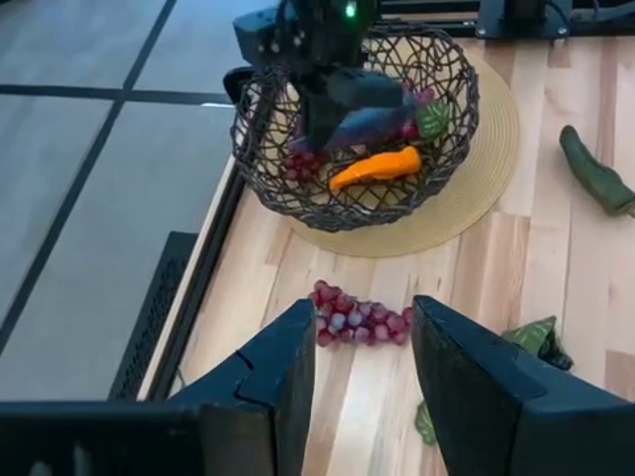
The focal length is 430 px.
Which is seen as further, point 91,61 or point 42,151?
point 91,61

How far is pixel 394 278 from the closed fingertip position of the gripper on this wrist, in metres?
0.439

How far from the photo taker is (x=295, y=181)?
2.000ft

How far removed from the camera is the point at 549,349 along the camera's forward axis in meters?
0.425

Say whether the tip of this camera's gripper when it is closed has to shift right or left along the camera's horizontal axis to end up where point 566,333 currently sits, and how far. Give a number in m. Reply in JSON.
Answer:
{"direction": "right", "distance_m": 0.262}

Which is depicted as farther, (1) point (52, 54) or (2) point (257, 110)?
(1) point (52, 54)

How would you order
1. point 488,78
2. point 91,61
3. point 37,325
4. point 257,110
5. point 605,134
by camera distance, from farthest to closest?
point 91,61 → point 37,325 → point 257,110 → point 488,78 → point 605,134

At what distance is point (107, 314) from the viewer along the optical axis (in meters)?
1.635

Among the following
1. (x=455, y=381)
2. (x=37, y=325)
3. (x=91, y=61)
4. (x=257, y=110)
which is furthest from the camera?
(x=91, y=61)

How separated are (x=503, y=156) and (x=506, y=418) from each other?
565 millimetres

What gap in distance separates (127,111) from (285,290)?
1.868 metres

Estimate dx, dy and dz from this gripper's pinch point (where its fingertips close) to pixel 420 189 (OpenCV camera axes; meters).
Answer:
(0.107, -0.076, 0.384)

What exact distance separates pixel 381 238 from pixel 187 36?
2073 millimetres

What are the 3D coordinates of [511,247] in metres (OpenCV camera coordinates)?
(0.235, 0.012, 0.515)

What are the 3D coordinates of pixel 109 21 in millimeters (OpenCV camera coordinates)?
(-1179, -1224, 2428)

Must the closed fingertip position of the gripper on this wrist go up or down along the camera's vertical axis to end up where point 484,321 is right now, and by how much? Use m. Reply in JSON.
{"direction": "down", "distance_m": 0.077}

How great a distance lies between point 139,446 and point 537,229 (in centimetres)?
55.7

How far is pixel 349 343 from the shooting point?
51.9 cm

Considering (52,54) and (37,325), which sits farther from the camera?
(52,54)

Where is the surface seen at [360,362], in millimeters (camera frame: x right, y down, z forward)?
(51, 149, 507)

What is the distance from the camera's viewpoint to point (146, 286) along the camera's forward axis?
164.4 cm

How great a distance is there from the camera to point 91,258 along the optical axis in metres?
1.768

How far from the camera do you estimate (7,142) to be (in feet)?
7.271

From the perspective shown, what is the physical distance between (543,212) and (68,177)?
2.078 meters

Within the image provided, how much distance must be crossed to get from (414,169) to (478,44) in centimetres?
25.0

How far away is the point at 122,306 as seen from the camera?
163.6 cm

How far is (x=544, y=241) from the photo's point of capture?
507 mm
